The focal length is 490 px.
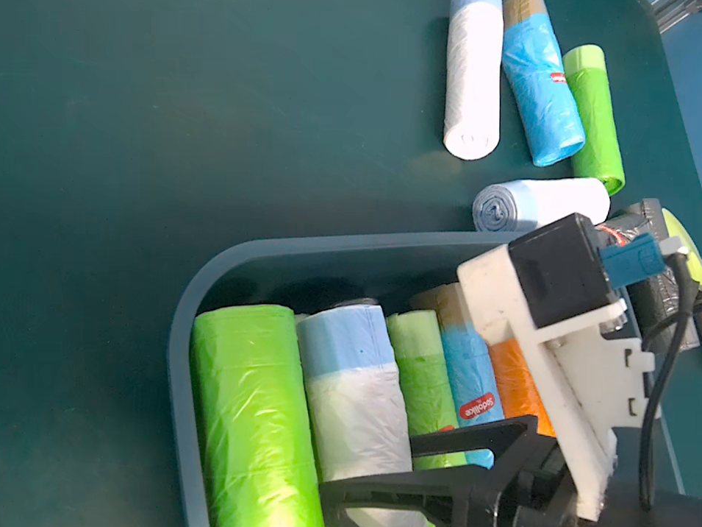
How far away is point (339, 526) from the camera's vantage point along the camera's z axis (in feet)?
0.651

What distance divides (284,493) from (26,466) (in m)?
0.122

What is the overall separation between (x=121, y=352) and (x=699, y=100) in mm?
807

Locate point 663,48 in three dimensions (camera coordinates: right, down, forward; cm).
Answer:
(45.3, -28.8, 75.8)

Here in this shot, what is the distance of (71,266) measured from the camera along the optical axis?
0.805ft

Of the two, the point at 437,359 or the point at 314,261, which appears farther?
the point at 437,359

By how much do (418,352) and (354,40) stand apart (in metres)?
0.244

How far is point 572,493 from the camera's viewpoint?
16.9 cm

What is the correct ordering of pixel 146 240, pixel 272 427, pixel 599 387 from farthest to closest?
pixel 146 240 → pixel 272 427 → pixel 599 387

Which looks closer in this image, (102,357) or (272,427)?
(272,427)

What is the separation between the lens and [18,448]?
21.2cm

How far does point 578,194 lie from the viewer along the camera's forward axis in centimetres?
45.3

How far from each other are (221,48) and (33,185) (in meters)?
0.147

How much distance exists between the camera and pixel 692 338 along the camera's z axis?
49.8 cm

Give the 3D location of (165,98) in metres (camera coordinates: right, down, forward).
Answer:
(-0.111, -0.090, 0.299)

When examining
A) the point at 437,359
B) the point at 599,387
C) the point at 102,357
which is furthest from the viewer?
the point at 437,359

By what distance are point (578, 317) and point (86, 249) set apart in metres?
0.230

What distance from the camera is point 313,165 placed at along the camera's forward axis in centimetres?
34.6

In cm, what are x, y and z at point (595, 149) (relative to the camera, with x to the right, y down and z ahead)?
(23.9, -10.2, 50.2)

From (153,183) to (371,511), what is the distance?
0.200m

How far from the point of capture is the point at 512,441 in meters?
0.218

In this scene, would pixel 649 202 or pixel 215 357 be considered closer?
pixel 215 357

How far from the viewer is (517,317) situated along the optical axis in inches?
6.93
